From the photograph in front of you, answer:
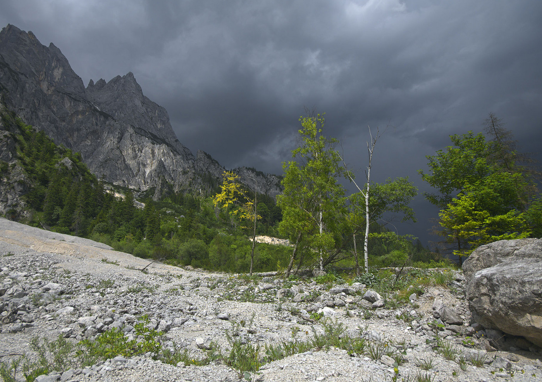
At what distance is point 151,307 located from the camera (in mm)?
8393

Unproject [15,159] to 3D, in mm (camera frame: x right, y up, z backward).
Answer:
(-75903, 9058, -68760)

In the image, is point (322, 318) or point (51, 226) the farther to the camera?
point (51, 226)

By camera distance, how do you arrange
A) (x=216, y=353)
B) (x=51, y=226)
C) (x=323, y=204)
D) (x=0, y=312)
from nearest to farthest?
(x=216, y=353) → (x=0, y=312) → (x=323, y=204) → (x=51, y=226)

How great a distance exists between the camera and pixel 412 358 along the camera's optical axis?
489 cm

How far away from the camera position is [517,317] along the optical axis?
478 centimetres

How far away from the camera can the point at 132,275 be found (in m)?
16.0

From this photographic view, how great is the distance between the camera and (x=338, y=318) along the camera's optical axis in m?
7.95

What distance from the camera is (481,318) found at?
5.76m

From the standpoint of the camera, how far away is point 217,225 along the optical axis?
7773cm

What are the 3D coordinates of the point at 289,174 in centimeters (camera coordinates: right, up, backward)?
(123, 106, -1600)

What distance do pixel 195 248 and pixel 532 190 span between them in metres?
42.9

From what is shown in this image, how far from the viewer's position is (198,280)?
16796 millimetres

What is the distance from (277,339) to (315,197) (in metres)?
10.7

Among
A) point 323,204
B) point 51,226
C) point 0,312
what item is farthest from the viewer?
point 51,226

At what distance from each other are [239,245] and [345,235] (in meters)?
33.2

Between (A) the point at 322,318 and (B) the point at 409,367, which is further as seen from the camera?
(A) the point at 322,318

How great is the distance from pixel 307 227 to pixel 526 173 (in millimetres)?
19964

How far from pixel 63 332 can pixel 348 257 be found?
56.2ft

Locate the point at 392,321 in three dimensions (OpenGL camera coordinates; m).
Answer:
(3.72, -4.03, -7.44)

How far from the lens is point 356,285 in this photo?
37.3 feet

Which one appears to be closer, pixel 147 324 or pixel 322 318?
pixel 147 324

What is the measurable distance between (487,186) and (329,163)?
10.4 meters
